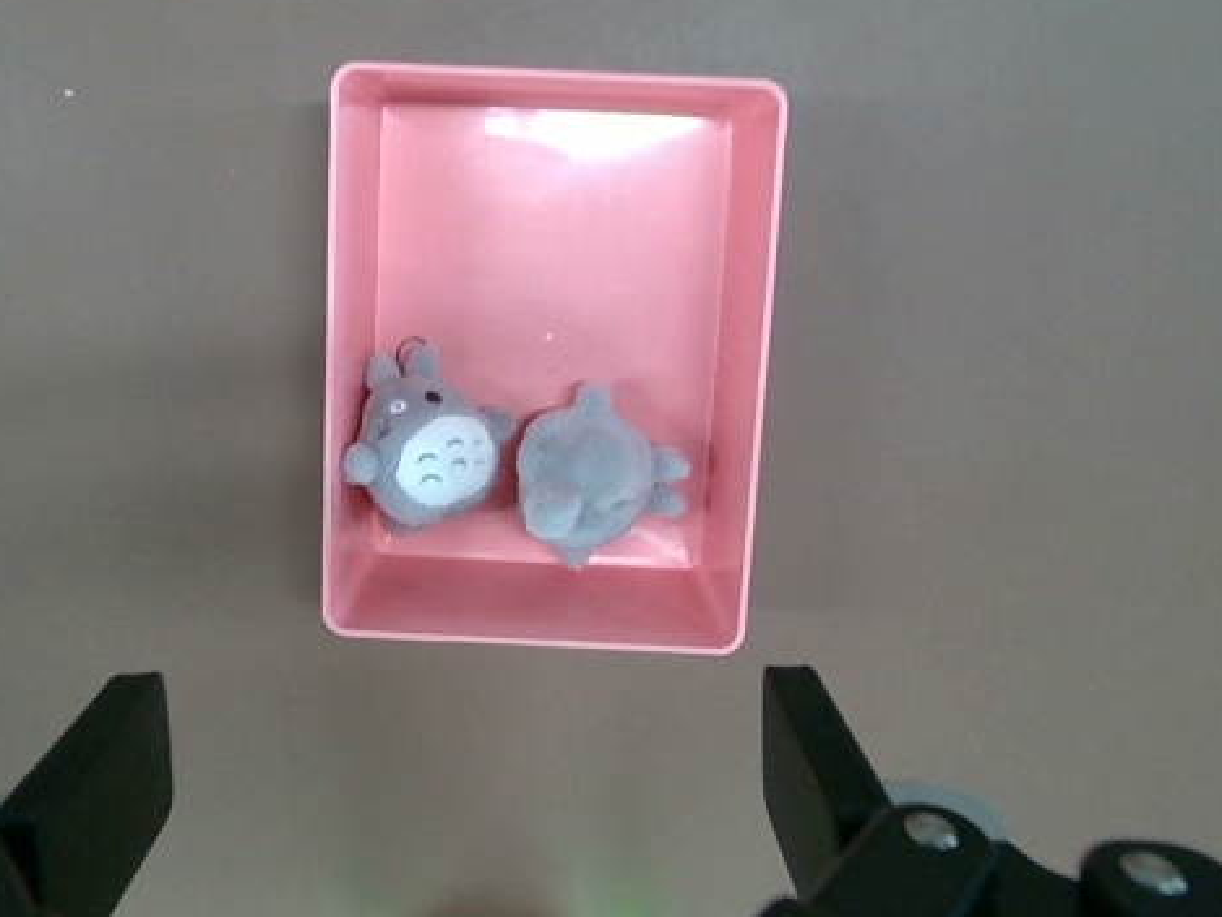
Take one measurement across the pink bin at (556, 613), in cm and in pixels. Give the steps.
Real size ≈ 32.6 cm
Opposite edges: (533, 643), (559, 73)
Size in the image = √((559 − 533)² + (643 − 73)²) = 571 px
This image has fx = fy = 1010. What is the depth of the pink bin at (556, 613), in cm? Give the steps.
Depth = focal length × real size ÷ size in the image = 1010 × 32.6 ÷ 571 = 57.7 cm
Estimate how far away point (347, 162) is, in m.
0.567
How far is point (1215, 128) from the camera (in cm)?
62.6
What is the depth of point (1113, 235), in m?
0.637
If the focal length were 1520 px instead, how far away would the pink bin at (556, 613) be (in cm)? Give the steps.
Depth = focal length × real size ÷ size in the image = 1520 × 32.6 ÷ 571 = 86.8 cm
